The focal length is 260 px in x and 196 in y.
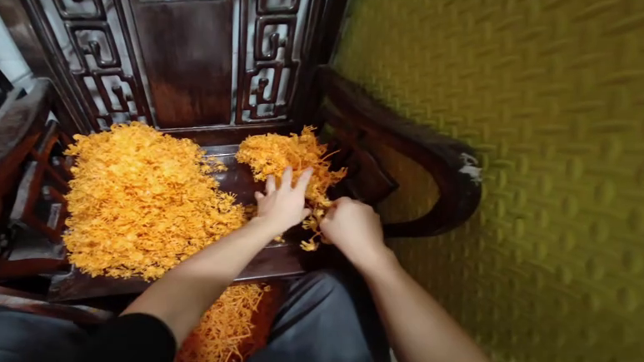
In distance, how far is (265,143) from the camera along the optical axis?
62.4cm

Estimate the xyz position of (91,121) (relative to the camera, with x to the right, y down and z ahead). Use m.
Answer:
(-0.500, -0.195, 0.500)

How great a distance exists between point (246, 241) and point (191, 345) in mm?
339

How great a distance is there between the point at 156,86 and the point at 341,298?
2.066 feet

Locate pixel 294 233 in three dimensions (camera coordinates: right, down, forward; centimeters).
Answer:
(-4.7, 13.5, 52.8)

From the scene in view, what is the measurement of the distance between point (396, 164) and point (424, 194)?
8.9 centimetres

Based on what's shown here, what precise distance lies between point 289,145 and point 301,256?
0.31m

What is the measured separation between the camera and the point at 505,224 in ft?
1.36

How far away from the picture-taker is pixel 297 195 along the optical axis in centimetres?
45.7

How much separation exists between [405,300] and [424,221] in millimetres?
150

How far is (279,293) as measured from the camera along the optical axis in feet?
1.70

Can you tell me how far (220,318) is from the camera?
0.46 metres

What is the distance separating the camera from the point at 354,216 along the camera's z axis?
1.339ft

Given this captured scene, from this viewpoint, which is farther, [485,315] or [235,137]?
[235,137]

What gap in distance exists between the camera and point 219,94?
1.981 ft

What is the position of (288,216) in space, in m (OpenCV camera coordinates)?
(-0.047, 0.070, 0.410)

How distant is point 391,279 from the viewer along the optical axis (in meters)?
0.35

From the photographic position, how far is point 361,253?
1.223 ft

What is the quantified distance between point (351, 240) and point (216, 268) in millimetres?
195
